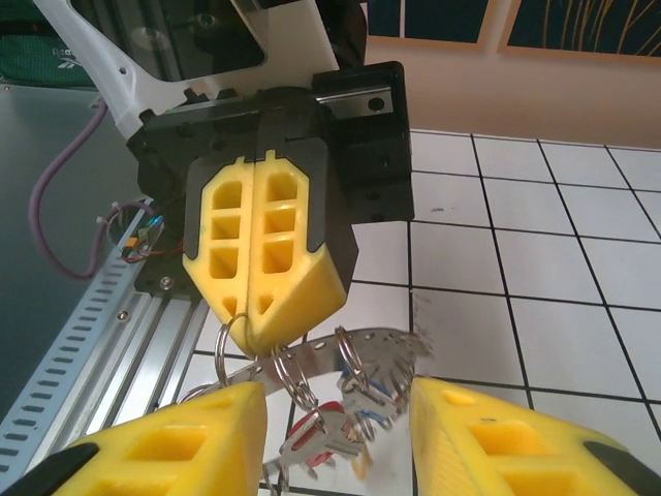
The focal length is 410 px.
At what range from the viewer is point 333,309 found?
143mm

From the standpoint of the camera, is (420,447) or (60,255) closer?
(420,447)

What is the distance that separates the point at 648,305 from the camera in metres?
0.415

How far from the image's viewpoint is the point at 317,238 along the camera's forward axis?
0.125m

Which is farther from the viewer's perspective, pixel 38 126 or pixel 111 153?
pixel 38 126

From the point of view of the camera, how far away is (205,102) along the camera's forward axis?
158 mm

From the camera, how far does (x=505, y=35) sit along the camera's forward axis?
0.570 metres

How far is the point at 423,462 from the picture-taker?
82 mm

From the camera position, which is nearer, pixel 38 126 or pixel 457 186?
pixel 457 186

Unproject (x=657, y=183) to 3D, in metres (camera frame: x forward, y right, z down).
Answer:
(0.552, 0.447, -0.094)

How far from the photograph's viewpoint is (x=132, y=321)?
0.388 m

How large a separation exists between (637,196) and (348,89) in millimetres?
554

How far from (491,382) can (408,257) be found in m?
0.155

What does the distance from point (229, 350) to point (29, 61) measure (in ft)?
2.155

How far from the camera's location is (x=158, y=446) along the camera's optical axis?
0.071 metres

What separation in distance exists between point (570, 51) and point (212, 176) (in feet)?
2.079

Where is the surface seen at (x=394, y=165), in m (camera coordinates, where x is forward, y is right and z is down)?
(0.167, 0.026, -0.035)

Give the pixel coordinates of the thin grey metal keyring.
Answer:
(352,358)
